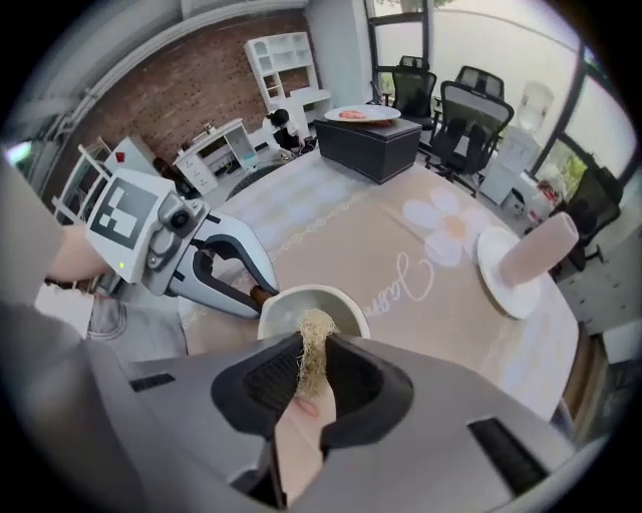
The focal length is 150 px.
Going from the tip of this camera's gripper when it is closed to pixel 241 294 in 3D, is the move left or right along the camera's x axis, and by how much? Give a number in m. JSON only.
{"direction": "left", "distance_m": 0.069}

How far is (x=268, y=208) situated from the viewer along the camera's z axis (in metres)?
0.298

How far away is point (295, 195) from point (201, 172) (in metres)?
2.726

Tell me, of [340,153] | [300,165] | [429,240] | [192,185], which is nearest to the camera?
[429,240]

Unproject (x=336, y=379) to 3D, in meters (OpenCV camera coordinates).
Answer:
(0.013, 0.081, 0.087)

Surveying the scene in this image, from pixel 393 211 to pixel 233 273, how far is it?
0.292 m

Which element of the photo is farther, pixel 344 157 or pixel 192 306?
pixel 344 157

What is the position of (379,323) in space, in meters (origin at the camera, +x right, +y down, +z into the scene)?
(0.075, 0.076, 0.165)

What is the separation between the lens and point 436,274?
17.4cm

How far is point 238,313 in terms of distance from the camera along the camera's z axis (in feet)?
0.437

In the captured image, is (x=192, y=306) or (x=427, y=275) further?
(x=192, y=306)

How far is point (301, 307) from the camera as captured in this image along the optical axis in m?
0.139

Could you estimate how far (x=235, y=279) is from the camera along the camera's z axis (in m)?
0.232

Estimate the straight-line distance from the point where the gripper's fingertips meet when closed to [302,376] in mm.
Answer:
36

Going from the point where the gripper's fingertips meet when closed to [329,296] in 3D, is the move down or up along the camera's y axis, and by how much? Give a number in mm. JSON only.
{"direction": "up", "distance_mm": 22}

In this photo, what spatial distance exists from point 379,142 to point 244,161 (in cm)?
277.0

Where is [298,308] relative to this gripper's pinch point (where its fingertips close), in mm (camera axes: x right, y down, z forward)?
(-10, -7, 33)

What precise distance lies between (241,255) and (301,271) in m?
0.093

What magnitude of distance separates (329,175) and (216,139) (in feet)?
8.640

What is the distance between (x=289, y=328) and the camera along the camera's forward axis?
0.142 m

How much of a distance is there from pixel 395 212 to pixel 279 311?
9.17 inches

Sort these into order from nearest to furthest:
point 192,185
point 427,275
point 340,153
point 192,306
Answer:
1. point 427,275
2. point 192,306
3. point 340,153
4. point 192,185

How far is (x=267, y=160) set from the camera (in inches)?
84.22

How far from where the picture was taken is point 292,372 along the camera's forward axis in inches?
3.42

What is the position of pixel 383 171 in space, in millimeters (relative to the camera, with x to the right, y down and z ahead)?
(124, -164, 245)

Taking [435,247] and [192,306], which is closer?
[435,247]

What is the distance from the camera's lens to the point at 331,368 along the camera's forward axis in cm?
9.4
